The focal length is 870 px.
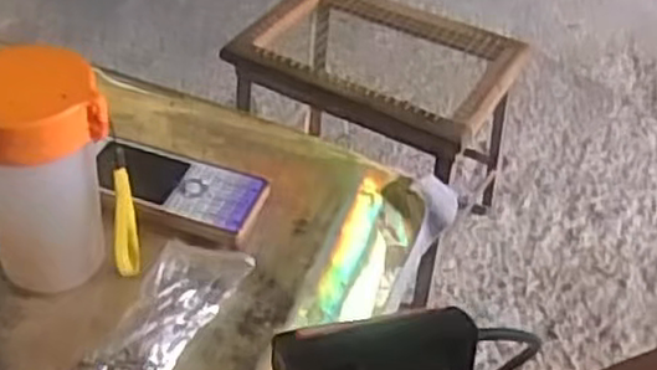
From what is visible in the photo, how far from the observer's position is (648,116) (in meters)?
1.60

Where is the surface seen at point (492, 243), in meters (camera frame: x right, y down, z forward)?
(0.245, 0.088, 1.320)

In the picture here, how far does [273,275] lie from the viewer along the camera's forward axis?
528 millimetres

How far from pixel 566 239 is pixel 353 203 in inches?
33.40

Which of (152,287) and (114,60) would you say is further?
(114,60)

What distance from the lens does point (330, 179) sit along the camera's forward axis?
59.3 cm

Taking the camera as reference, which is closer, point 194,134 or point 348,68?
point 194,134

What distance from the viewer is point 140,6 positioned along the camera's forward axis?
1.82 m

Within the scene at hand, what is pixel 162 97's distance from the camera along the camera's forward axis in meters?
0.63

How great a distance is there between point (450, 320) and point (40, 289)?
28.2 cm

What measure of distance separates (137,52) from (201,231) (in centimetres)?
118.7

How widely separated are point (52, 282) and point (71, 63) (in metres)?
0.13

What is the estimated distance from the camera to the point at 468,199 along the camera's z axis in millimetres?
1394

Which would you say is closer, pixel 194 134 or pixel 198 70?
pixel 194 134

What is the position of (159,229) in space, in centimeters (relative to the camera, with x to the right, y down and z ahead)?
(-10.5, 2.7, 54.3)

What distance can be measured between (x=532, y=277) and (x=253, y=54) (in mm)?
519

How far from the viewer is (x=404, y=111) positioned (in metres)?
1.04

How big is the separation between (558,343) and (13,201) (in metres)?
0.90

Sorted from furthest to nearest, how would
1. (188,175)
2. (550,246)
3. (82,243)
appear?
1. (550,246)
2. (188,175)
3. (82,243)

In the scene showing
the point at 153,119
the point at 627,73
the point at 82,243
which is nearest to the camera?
the point at 82,243

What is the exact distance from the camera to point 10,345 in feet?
1.55

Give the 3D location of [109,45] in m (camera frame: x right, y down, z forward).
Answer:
(-0.416, -0.266, 1.646)

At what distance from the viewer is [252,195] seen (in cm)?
55.3
